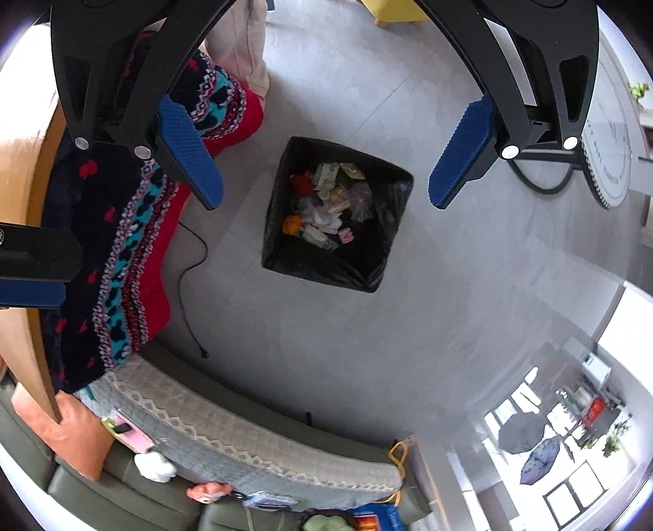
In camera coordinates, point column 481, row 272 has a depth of 92.1 cm.
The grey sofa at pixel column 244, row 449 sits 62.2 cm from the camera.
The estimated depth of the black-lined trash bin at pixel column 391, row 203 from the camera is 60.5 cm.
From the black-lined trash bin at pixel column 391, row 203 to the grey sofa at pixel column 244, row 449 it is 85.6 cm.
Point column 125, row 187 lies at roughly 31.7 cm from the camera.
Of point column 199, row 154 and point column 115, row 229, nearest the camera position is point column 199, row 154.
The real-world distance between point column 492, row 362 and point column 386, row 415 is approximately 67.4 cm.
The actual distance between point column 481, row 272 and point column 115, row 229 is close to 119.9 cm.
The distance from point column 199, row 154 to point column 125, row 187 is 38.5 cm.
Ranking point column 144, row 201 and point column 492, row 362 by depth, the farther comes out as point column 492, row 362.
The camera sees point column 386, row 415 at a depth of 116.1 cm.
